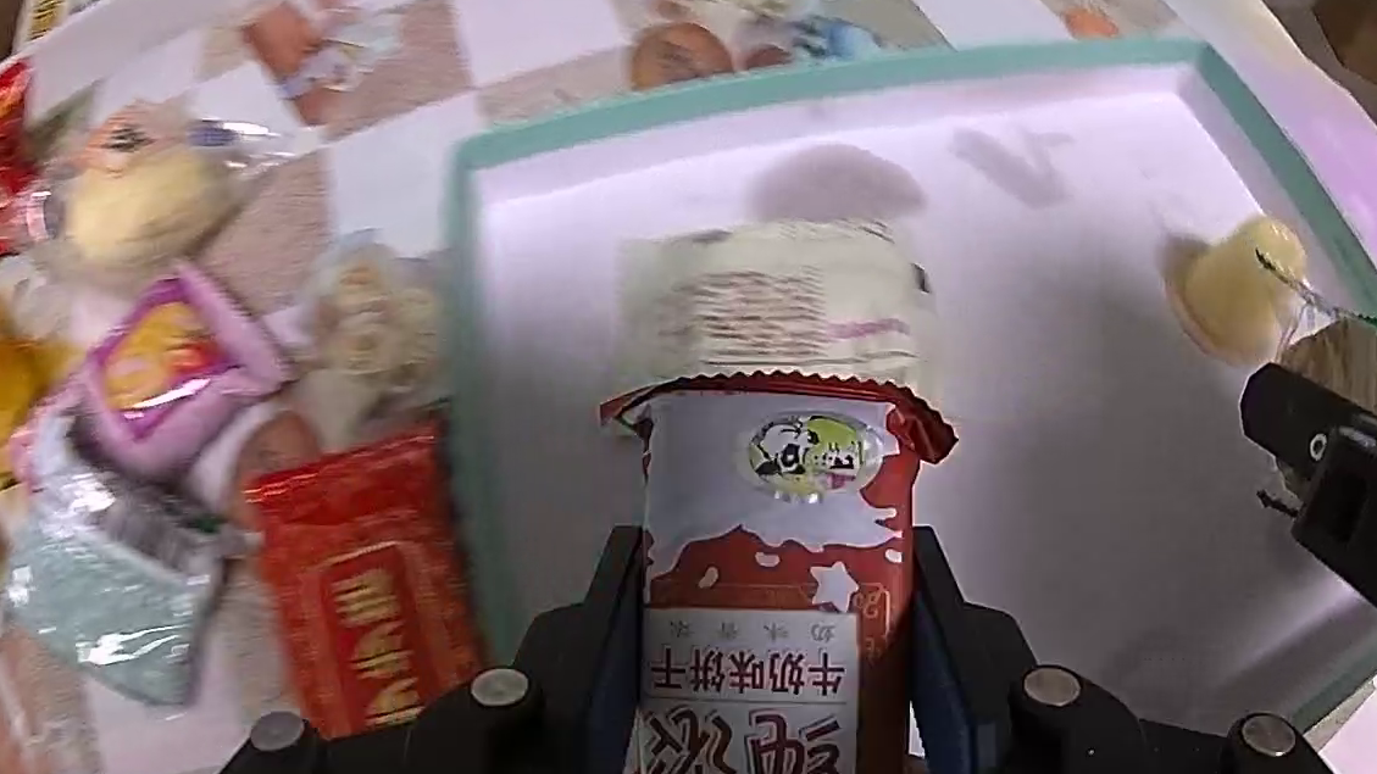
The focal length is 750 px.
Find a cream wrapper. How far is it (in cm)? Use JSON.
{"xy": [781, 299], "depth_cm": 19.5}
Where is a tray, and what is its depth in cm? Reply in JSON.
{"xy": [1094, 210], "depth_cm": 24.1}
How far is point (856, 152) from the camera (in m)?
0.247
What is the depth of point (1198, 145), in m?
0.264
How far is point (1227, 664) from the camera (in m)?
0.169
